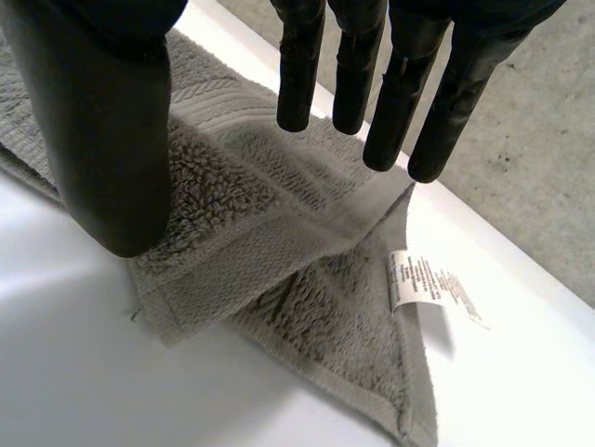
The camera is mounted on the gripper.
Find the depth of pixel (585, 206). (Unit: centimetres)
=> I'd estimate 44.2 centimetres.
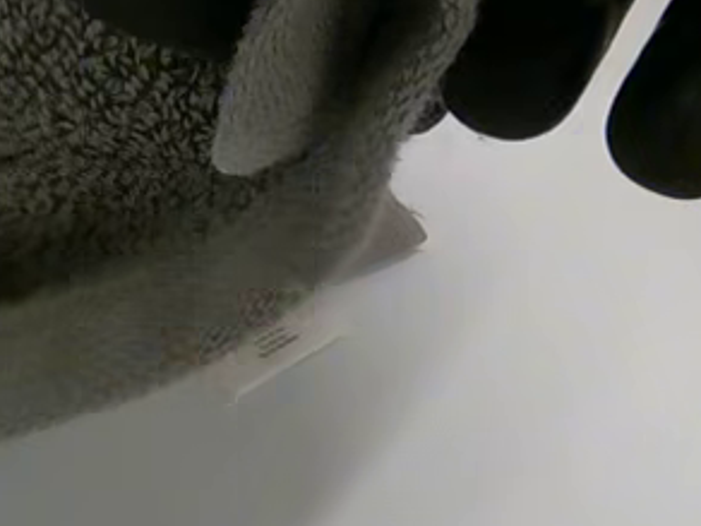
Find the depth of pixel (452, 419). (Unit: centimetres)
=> I'd estimate 28.5 centimetres.
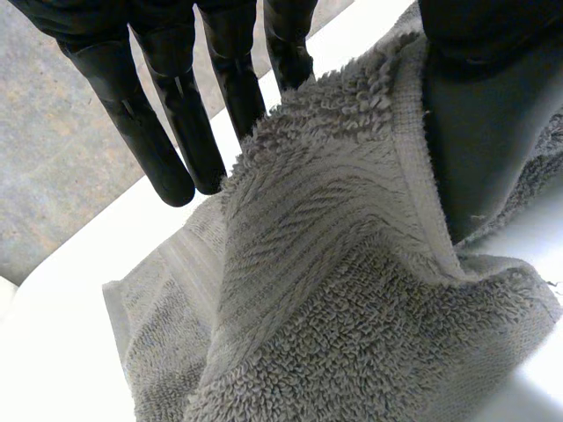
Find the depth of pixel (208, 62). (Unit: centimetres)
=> I'd estimate 63.9 centimetres.
